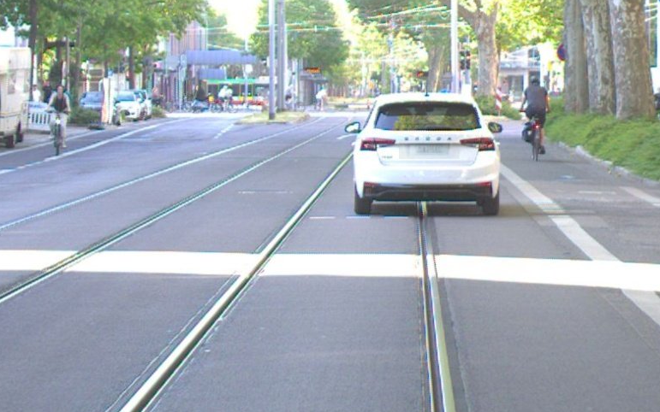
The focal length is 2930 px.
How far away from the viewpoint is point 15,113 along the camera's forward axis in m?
66.8

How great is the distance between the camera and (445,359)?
16.2m

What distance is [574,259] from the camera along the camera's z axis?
85.3 ft

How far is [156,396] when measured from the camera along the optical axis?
571 inches

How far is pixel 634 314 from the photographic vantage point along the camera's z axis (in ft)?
65.3

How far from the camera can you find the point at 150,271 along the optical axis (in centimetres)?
2375

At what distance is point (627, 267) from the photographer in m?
24.9

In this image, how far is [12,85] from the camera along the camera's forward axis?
66.6 m
